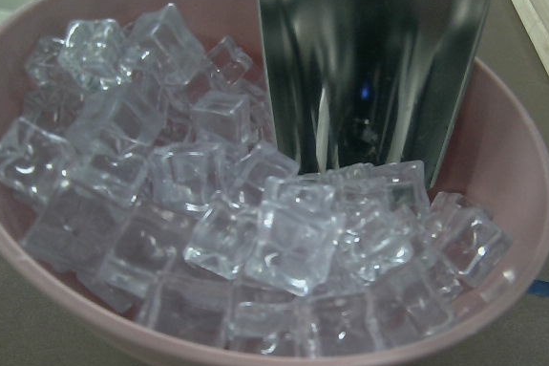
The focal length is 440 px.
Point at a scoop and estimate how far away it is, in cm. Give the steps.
Position in the image: (375, 82)
Endpoints: (269, 92), (464, 92)
Size in the image = 464 - 269 = 195 px
True size ≈ 8.7 cm
Depth = focal length × true size / size in the image = 440 × 8.7 / 195 = 19.6 cm
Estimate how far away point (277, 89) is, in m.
0.204
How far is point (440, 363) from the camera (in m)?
0.216
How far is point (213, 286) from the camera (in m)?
0.151
